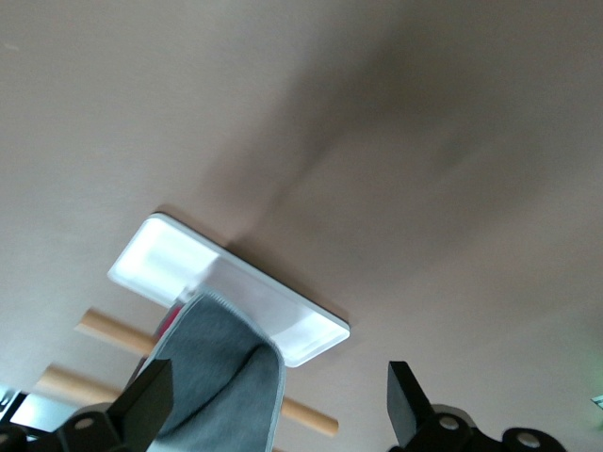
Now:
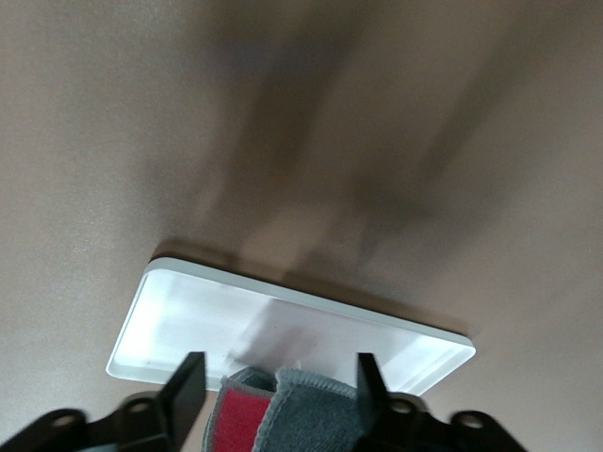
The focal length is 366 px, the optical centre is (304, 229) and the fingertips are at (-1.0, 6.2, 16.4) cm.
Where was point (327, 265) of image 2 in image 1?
[255, 244]
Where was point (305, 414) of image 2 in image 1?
[209, 315]
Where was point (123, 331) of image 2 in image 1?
[124, 252]
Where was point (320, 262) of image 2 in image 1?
[251, 242]
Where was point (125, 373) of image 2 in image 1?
[119, 280]
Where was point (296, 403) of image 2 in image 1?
[204, 306]
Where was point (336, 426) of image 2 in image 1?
[227, 330]
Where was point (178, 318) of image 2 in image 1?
[160, 254]
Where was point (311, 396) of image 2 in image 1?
[214, 305]
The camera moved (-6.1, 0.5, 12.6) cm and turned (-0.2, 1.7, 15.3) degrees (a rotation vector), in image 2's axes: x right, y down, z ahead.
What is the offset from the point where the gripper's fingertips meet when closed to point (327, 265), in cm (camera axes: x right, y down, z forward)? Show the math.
Match in image 1: (255, 244)
Lens distortion: small
With the camera's turn undone = (255, 244) rotated by (0.2, -1.7, -15.3) degrees = (250, 257)
Parallax in x = 250 - 327 = -77 px
Pixels from centre = 250 - 304 = -54 px
Depth = (focal length * move right - pixels from centre * move ahead) / parallax = (366 * (-6.1) - (-54) * 12.6) / (-77) = (-2232.6 - (-680.4)) / (-77) = -1552.2 / (-77) = 20.2 cm
Right of the camera = (x - centre x) * depth / focal length = (327 - 304) * 20.2 / 366 = 1.3 cm
Down from the camera = (y - centre y) * depth / focal length = (265 - 229) * 20.2 / 366 = 2.0 cm
Offset = (right, down, depth) - fingertips = (1.3, 2.0, 20.2) - (-1.0, 6.2, 16.4) = (2.3, -4.2, 3.8) cm
Would closing now pinch that exact spot? no
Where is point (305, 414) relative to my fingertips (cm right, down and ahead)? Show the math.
Match in image 1: (209, 315)
Lens distortion: small
With the camera's turn undone = (209, 315) rotated by (0.2, -1.7, -15.3) degrees = (224, 338)
Parallax in x = 224 - 305 = -81 px
Pixels from centre = 224 - 304 = -80 px
Depth = (focal length * move right - pixels from centre * move ahead) / parallax = (366 * (-6.1) - (-80) * 12.6) / (-81) = (-2232.6 - (-1008)) / (-81) = -1224.6 / (-81) = 15.1 cm
Right of the camera = (x - centre x) * depth / focal length = (305 - 304) * 15.1 / 366 = 0.0 cm
Down from the camera = (y - centre y) * depth / focal length = (414 - 229) * 15.1 / 366 = 7.6 cm
Offset = (right, down, depth) - fingertips = (0.0, 7.6, 15.1) - (-1.0, 6.2, 16.4) = (1.0, 1.4, -1.3) cm
Would closing now pinch that exact spot? maybe
